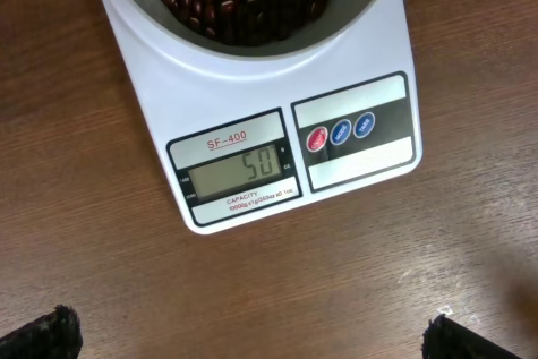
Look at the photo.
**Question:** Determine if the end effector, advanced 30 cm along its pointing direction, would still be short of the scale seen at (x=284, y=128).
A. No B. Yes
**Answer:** A

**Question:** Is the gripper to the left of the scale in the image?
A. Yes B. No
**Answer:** A

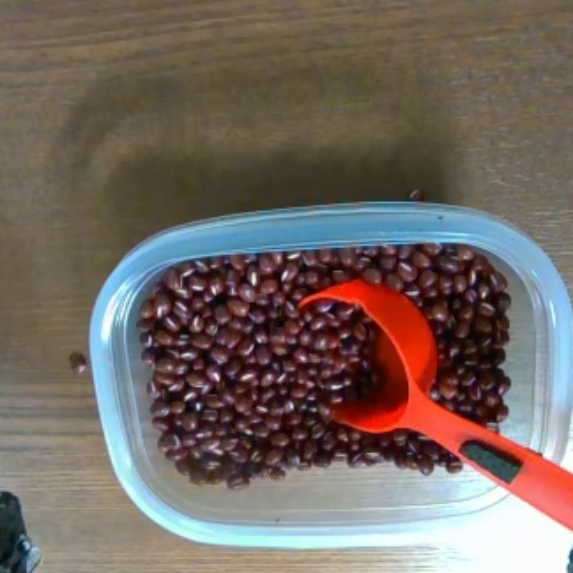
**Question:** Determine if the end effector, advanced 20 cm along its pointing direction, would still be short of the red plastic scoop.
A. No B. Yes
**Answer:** A

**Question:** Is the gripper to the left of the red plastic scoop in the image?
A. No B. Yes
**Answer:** B

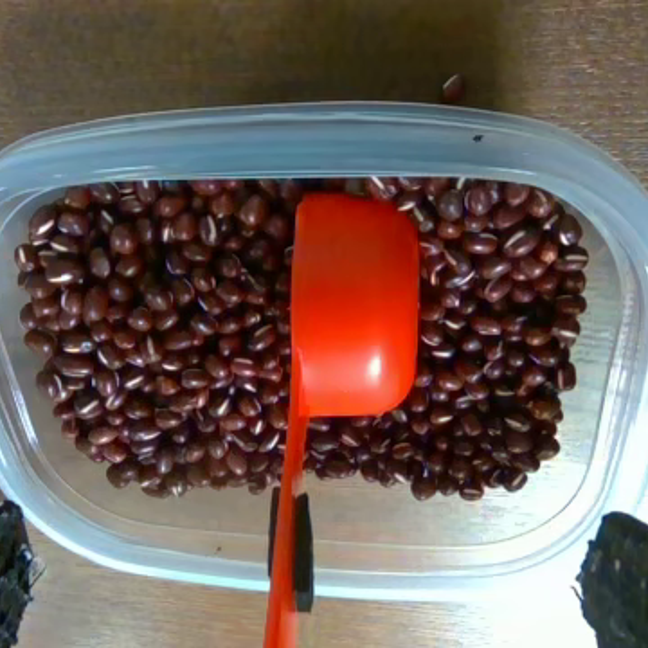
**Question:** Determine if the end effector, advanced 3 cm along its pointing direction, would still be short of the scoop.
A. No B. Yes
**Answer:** B

